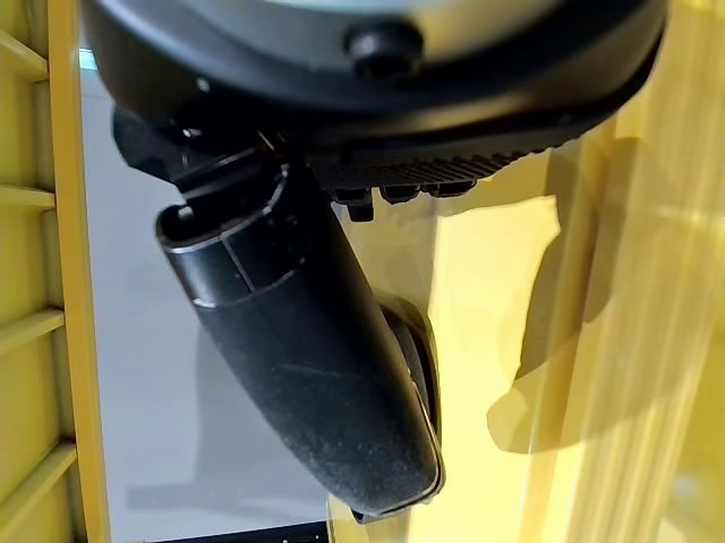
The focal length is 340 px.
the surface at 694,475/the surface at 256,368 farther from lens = The surface at 694,475
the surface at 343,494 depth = 8 cm
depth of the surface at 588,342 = 11 cm
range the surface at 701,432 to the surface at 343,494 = 14 cm
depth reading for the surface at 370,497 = 8 cm
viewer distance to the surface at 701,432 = 13 cm
